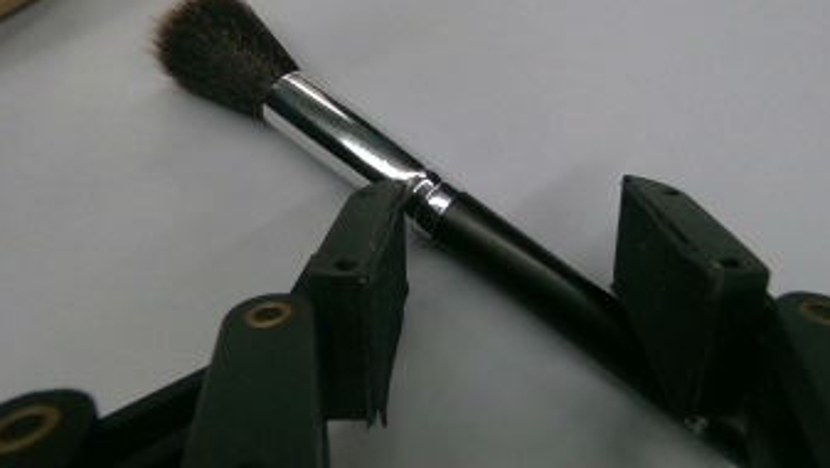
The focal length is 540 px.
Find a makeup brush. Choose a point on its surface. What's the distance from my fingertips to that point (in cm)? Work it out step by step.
Where the fingertips would meet: at (504, 227), depth ≈ 11.4 cm
Makeup brush: at (225, 57), depth ≈ 11.3 cm
Ahead = object depth - fingertip depth = 11.3 - 11.4 = -0.1 cm
Right of the fingertips ≈ -5.9 cm
Down from the fingertips ≈ -3.6 cm
Total distance = √(ahead² + right² + down²) = √((-0.1)² + (-5.9)² + (-3.6)²) = 6.9 cm
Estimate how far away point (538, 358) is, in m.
0.102
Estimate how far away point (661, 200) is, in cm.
8.2
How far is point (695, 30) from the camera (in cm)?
13.9
